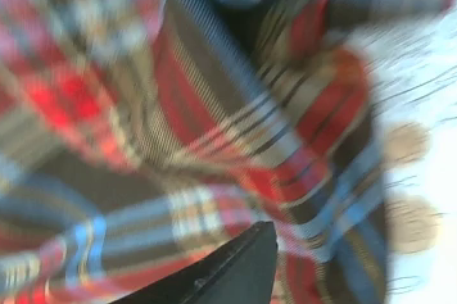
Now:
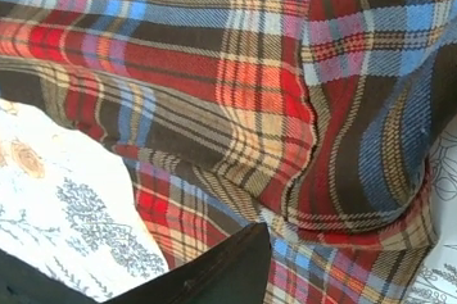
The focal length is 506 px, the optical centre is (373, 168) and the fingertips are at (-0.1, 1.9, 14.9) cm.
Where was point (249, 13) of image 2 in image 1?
[191, 218]
